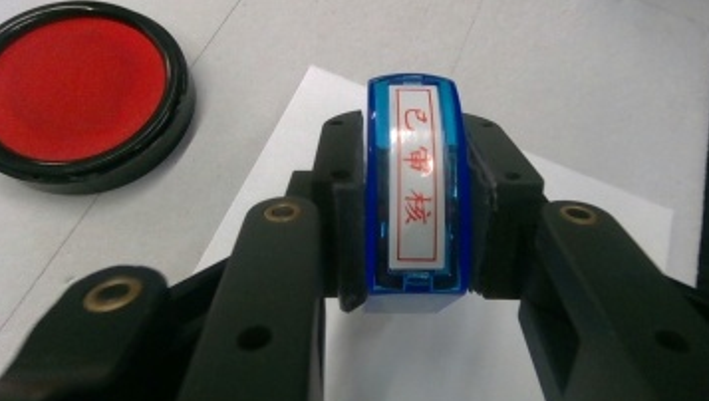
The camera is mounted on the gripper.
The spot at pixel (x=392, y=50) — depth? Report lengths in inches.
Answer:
6.8 inches
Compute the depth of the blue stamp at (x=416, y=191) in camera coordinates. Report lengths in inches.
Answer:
3.7 inches
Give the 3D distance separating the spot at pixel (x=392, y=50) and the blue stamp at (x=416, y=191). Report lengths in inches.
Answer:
3.8 inches
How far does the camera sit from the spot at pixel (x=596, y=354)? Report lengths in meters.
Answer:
0.057 meters
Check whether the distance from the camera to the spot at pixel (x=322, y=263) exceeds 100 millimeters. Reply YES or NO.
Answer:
NO
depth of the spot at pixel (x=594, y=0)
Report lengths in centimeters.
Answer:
18.9 centimeters
